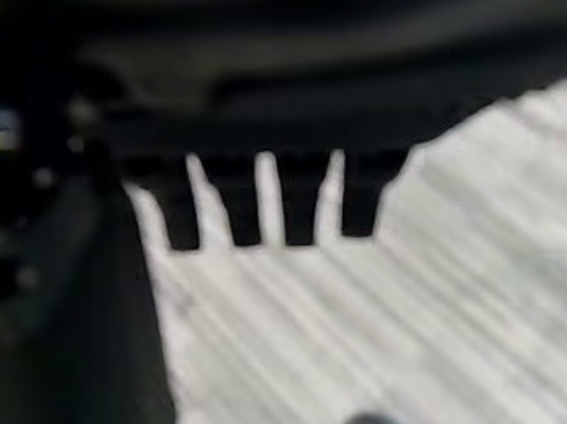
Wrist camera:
From the lens, the surface at [446, 195] is about sixty-four centimetres away.
The camera depth at the surface at [349, 349] is sixty centimetres.
The depth of the surface at [99, 362] is eight centimetres.
The surface at [384, 67] and the surface at [435, 266] differ in depth, and the closer of them is the surface at [384, 67].
The surface at [140, 149] has a depth from the camera of eight centimetres.
Along the camera's viewing axis, the surface at [394, 279] is sixty-two centimetres out.
